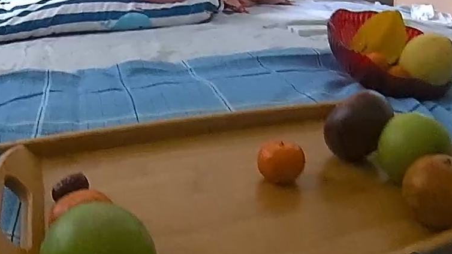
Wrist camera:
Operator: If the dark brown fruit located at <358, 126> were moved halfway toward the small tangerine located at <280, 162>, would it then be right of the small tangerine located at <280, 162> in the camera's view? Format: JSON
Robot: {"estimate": "yes"}
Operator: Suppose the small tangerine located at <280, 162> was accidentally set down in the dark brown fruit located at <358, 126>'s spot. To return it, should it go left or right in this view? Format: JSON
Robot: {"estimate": "left"}
